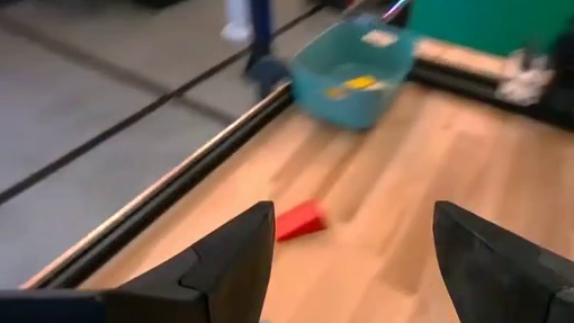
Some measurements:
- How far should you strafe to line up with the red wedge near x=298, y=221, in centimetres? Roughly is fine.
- Probably 4 centimetres to the left.
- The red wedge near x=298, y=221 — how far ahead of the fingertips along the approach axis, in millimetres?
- Approx. 244 millimetres.
